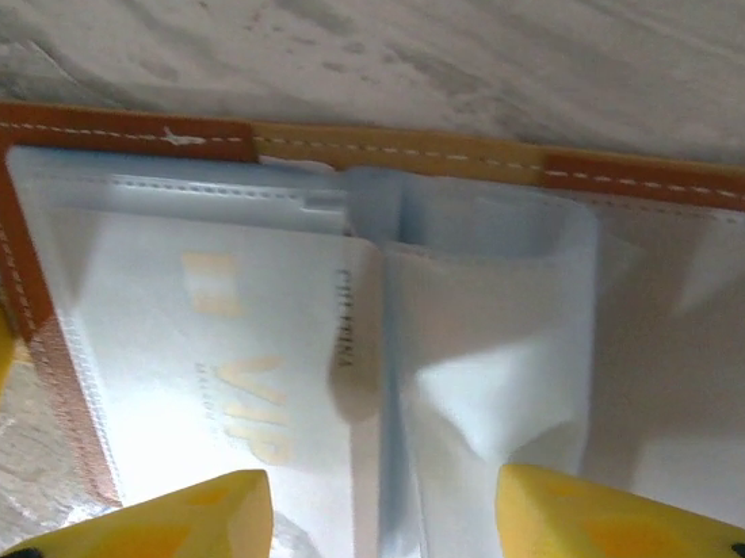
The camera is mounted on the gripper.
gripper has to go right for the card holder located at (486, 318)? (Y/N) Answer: Y
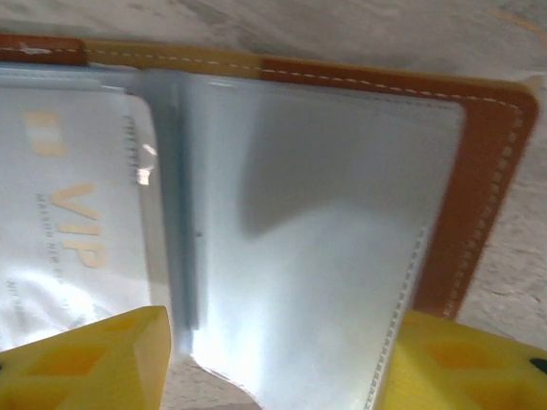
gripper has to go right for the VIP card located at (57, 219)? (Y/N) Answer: N
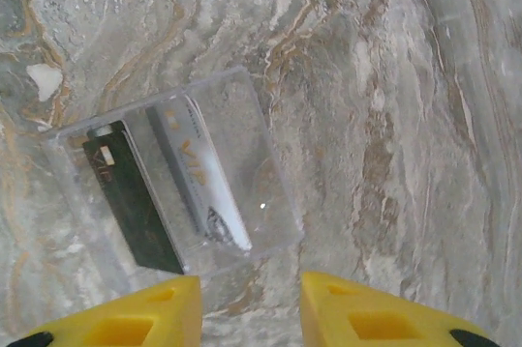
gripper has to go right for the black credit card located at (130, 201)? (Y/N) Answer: N
